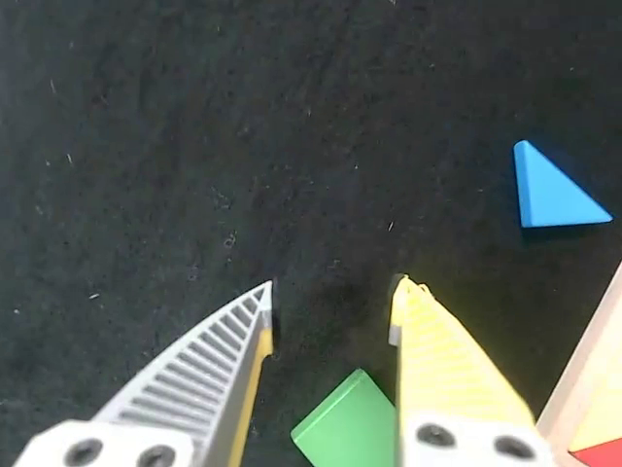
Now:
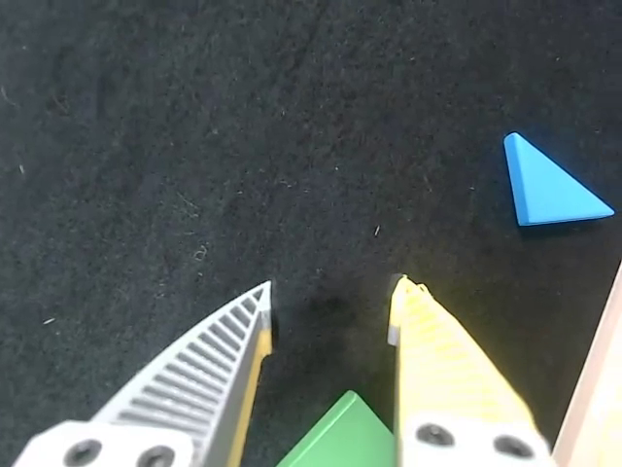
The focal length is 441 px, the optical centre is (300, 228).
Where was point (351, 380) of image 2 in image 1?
[361, 360]
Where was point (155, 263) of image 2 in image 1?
[188, 248]
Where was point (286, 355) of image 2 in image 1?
[302, 335]
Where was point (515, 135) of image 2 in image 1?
[525, 143]
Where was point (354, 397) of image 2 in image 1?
[362, 375]
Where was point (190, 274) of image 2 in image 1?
[219, 260]
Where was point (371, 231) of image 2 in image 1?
[386, 226]
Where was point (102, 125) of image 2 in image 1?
[143, 120]
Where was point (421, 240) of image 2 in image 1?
[431, 237]
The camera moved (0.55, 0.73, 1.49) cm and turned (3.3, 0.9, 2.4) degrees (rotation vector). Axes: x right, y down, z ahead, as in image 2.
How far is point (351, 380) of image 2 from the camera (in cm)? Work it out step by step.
In image 1: (361, 360)
Lens distortion: small
Corrected for the turn = (361, 360) rotated by (-3.3, -0.9, -2.4) degrees = (361, 385)
Shift in x = 361 - 351 = 10 px
Pixels from centre = 361 - 300 = 61 px
Depth = (focal length * move right - pixels from centre * move ahead) / shift = (441 * 0.55 - 61 * 1.49) / 10 = (242.55 - 90.89) / 10 = 151.66 / 10 = 15.2 cm
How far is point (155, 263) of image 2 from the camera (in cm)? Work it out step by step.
In image 1: (188, 248)
Lens distortion: small
Corrected for the turn = (188, 248) rotated by (-3.3, -0.9, -2.4) degrees = (182, 279)
Shift in x = 182 - 155 = 27 px
Pixels from centre = 182 - 300 = -118 px
Depth = (focal length * move right - pixels from centre * move ahead) / shift = (441 * 0.55 - (-118) * 1.49) / 27 = (242.55 - (-175.82)) / 27 = 418.37 / 27 = 15.5 cm
